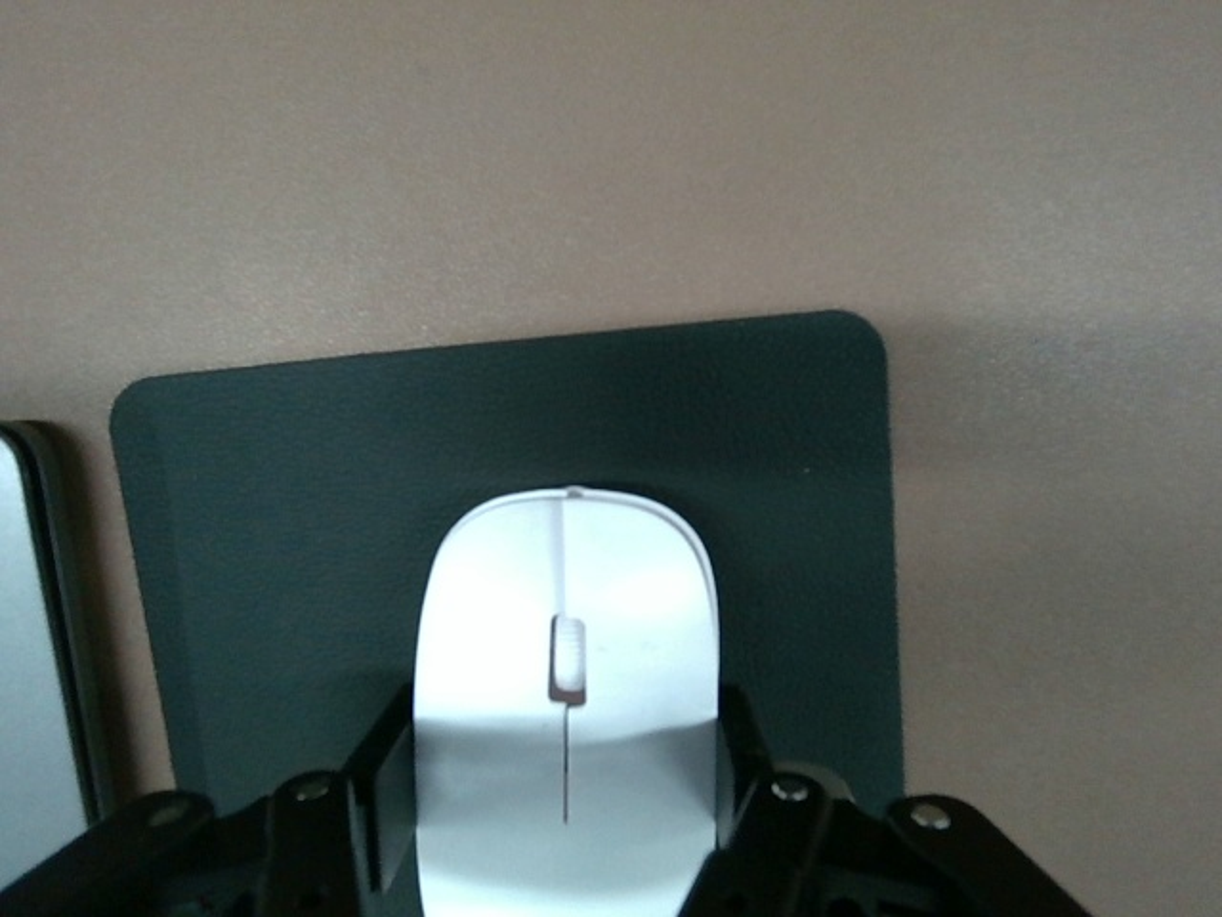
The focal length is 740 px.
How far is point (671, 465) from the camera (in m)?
0.156
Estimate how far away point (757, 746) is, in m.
0.132
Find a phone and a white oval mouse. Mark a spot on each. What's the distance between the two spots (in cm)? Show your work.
Phone: at (52, 763), depth ≈ 15.1 cm
White oval mouse: at (566, 707), depth ≈ 13.7 cm
Difference across the image ≈ 10.8 cm
Depth difference = 15.1 − 13.7 = 1.4 cm
Distance = √(difference across the image² + depth difference²) = √(10.8² + 1.4²) = 10.9 cm
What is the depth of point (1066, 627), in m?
0.162
